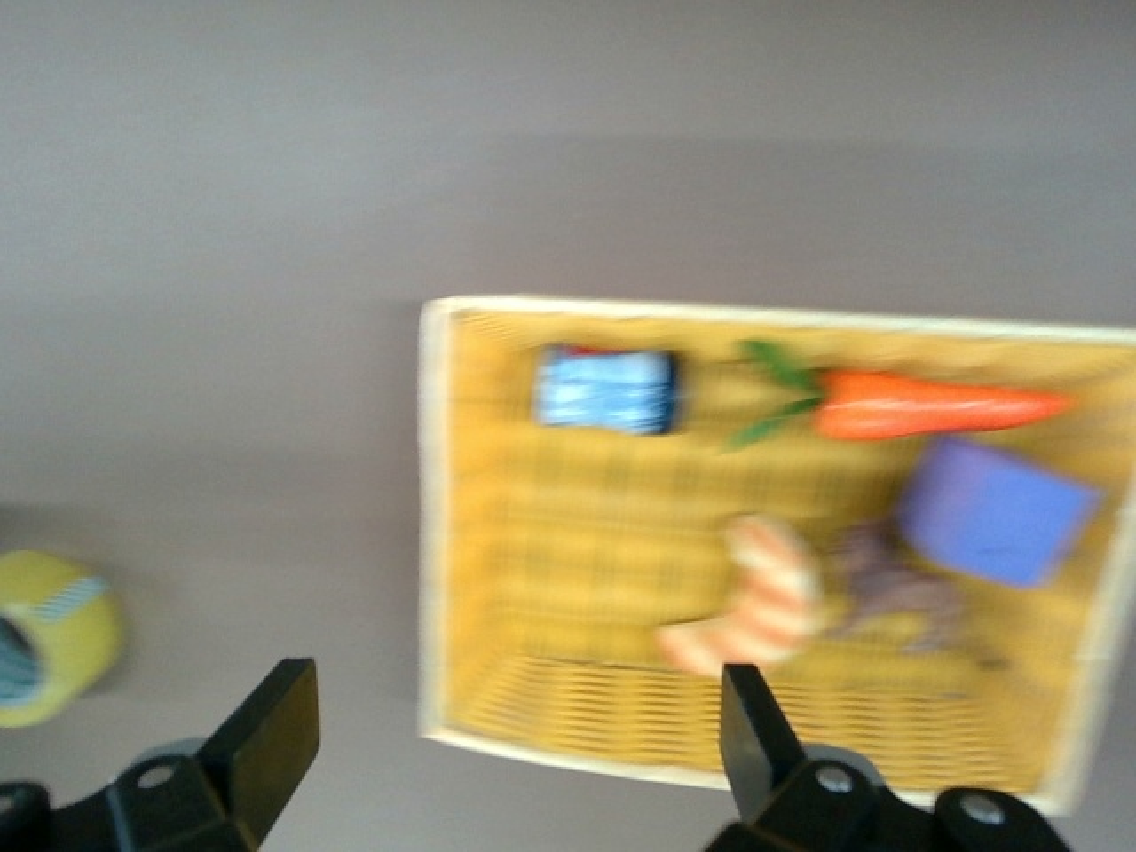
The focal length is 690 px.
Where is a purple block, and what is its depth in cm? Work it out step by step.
Pixel: (993, 512)
Edge pixels: (968, 574), (1017, 458)
Span in the image = √((1017 - 968)² + (574 - 458)²) = 126 px
Real span ≈ 6.8 cm
Distance = focal length · real span / span in the image = 690 · 6.8 / 126 = 37.2 cm
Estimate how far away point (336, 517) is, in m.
0.462
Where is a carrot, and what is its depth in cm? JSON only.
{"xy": [923, 405], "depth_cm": 38.2}
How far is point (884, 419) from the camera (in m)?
0.385
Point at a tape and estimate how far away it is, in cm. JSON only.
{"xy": [63, 613], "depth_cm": 47.1}
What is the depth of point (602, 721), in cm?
43.7
